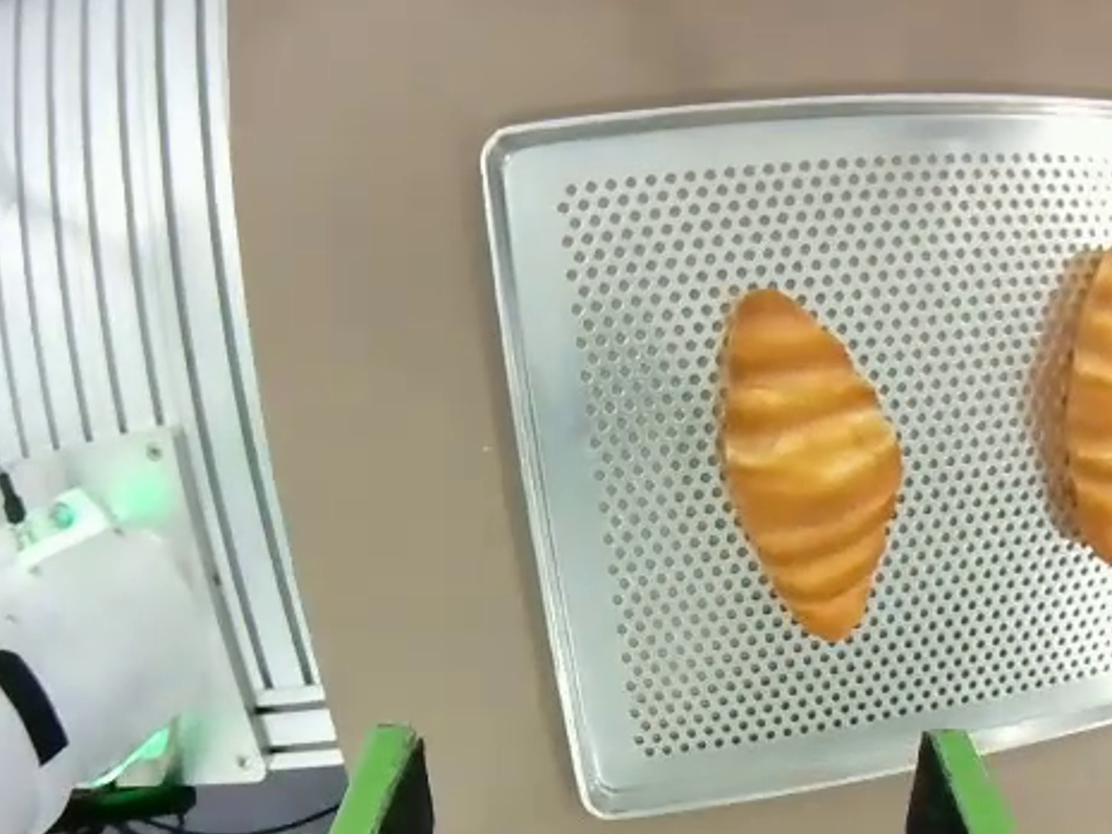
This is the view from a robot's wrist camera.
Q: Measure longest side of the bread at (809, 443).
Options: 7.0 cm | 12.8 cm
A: 12.8 cm
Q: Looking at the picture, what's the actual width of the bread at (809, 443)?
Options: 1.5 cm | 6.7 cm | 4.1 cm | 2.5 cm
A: 6.7 cm
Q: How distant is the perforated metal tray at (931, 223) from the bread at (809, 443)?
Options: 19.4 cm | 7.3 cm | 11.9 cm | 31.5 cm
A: 11.9 cm
